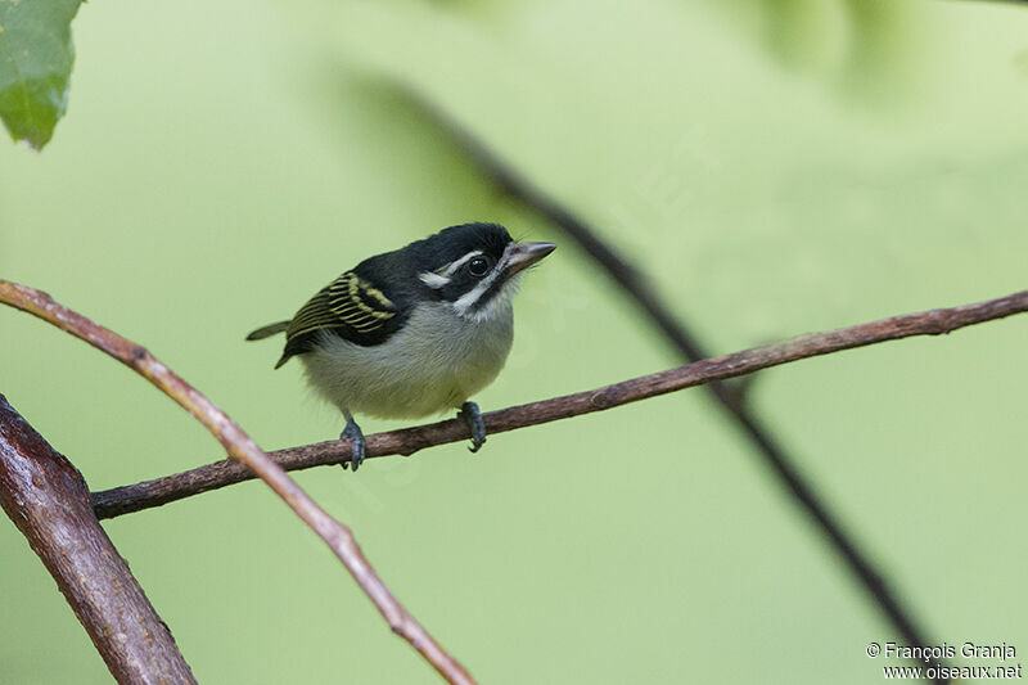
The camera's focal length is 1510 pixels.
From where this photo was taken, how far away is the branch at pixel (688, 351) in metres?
0.402 metres.
